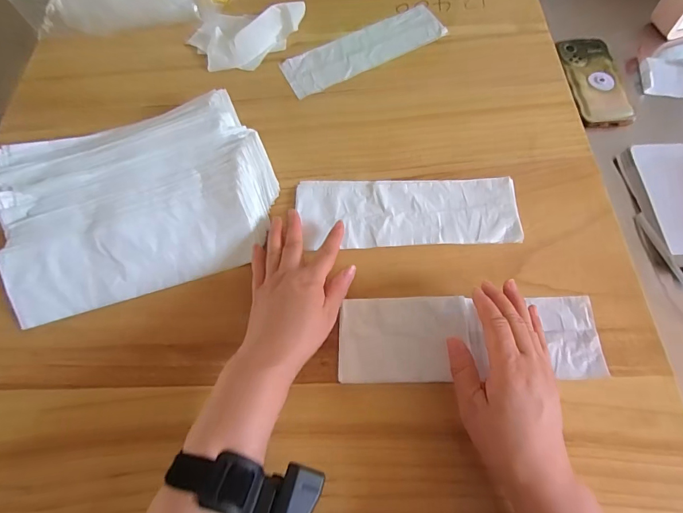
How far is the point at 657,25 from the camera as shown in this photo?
55.9cm

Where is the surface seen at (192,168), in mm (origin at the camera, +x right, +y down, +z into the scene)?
(-165, -100, 450)

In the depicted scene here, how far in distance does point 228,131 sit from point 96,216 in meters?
0.169

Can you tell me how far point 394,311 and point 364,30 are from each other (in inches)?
16.68

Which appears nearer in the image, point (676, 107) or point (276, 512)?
point (276, 512)

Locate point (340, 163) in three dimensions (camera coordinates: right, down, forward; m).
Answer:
(0.000, -0.117, 0.487)

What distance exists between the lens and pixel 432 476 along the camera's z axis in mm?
353

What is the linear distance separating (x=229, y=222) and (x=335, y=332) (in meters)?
0.169

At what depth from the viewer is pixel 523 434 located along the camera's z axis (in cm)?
28.7

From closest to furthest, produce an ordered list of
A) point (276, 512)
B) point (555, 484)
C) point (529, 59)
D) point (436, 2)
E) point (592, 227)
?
point (555, 484) → point (276, 512) → point (592, 227) → point (529, 59) → point (436, 2)

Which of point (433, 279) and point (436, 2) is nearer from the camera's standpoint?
point (433, 279)

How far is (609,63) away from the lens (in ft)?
1.757

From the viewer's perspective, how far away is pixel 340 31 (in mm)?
576

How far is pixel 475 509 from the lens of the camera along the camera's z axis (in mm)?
334

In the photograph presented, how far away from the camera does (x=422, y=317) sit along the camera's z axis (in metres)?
0.398

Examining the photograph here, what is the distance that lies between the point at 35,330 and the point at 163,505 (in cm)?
26.4

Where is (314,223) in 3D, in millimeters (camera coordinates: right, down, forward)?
(-29, -39, 452)

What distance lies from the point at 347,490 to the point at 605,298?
30.9cm

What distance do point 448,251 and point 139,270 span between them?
13.22 inches

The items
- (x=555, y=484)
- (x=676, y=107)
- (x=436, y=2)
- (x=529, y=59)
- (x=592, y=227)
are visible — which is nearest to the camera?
(x=555, y=484)

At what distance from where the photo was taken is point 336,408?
1.244 ft

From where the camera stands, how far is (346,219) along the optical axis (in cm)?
45.1

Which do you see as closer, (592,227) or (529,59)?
(592,227)
